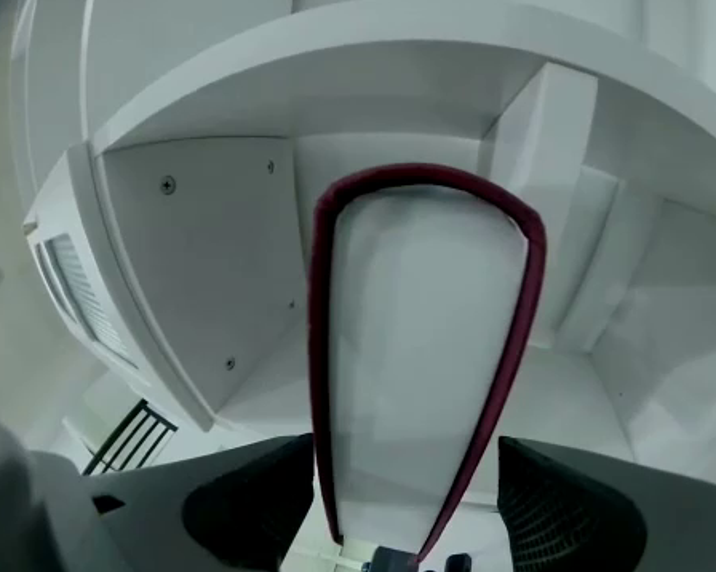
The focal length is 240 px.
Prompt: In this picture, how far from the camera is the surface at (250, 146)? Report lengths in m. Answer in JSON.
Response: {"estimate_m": 0.237}

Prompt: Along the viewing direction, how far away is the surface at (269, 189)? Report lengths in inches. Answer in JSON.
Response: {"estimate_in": 11.0}

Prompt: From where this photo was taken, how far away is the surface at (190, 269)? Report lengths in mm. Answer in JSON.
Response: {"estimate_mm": 201}

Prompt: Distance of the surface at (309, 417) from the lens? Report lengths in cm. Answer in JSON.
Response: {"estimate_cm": 22.1}

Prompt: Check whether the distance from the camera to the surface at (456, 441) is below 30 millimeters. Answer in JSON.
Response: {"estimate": false}

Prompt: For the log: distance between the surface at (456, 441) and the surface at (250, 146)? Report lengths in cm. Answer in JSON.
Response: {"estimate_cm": 29.9}

